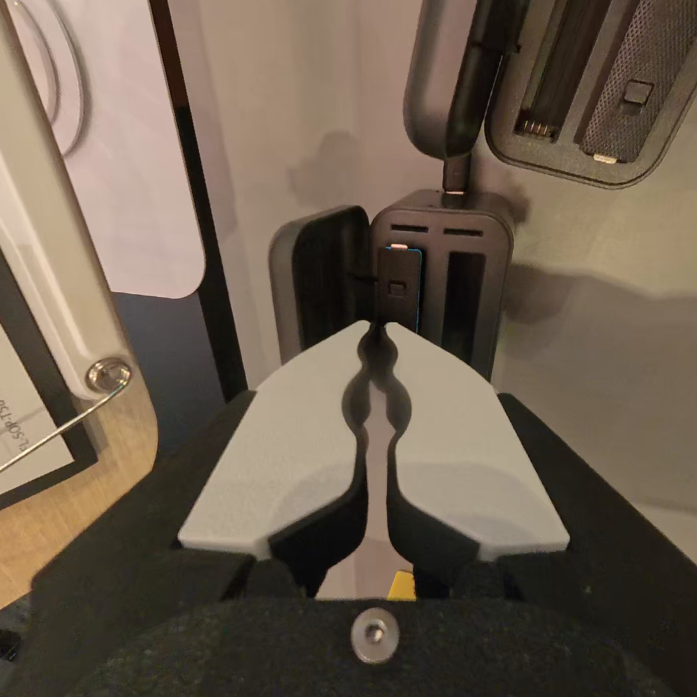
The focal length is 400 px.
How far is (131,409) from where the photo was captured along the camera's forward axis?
0.506 ft

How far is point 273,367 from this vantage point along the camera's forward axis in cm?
24.9

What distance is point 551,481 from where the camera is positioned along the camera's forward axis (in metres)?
0.070

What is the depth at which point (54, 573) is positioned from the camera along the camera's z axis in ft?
0.213

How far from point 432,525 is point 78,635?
0.050 metres

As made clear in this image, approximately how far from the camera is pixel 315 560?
0.229 feet

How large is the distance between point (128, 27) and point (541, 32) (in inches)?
6.79

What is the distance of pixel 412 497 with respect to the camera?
0.227 feet

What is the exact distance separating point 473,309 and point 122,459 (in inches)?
5.51

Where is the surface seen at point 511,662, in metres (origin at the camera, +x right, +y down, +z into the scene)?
(0.019, 0.037, 0.045)

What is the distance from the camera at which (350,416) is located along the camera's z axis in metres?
0.096

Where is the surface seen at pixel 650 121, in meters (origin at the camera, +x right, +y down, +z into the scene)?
(0.075, -0.055, 0.094)

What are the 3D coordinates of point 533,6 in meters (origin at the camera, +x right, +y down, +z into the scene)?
(0.046, -0.084, 0.098)

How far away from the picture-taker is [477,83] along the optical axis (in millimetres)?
109

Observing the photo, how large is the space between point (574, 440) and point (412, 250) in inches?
5.62

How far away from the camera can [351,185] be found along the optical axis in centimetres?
18.2

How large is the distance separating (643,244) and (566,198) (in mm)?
36
